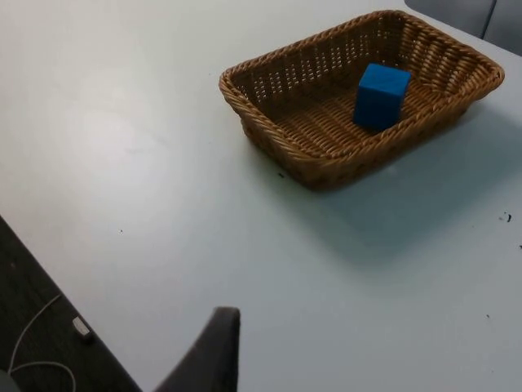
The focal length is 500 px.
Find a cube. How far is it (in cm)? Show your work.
Position in the image: (381, 95)
Edge pixels: (371, 129), (388, 67)
Size in the image = √((388 - 371)² + (129 - 67)²) = 64 px
True size ≈ 6.9 cm
Distance = focal length · true size / size in the image = 500 · 6.9 / 64 = 53.9 cm
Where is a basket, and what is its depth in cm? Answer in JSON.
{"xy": [270, 124], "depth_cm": 48.1}
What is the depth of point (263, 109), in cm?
57.8
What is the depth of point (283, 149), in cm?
46.0
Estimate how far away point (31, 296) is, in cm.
129.3
